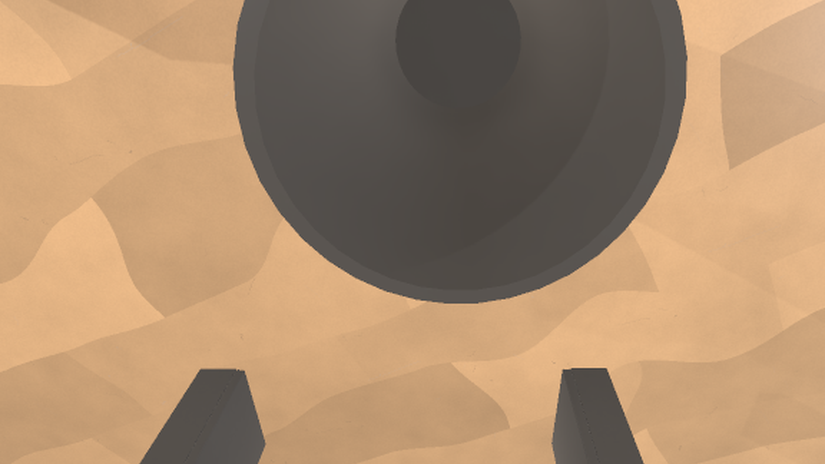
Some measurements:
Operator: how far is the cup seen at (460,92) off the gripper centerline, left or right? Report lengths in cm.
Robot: 1.2 cm right.
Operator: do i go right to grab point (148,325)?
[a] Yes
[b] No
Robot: b
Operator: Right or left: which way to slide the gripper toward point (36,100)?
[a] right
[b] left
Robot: b
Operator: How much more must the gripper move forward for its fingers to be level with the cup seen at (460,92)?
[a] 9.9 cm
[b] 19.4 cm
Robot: a
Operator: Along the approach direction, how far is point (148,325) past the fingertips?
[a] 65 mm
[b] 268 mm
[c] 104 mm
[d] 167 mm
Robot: c
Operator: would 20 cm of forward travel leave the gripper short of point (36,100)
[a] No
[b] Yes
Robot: a
